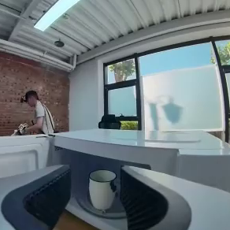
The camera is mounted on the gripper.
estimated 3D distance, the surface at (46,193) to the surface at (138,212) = 62 mm
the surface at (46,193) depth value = 60 mm
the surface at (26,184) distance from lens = 52 mm
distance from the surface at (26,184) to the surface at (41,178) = 11 mm
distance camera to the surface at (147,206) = 62 mm
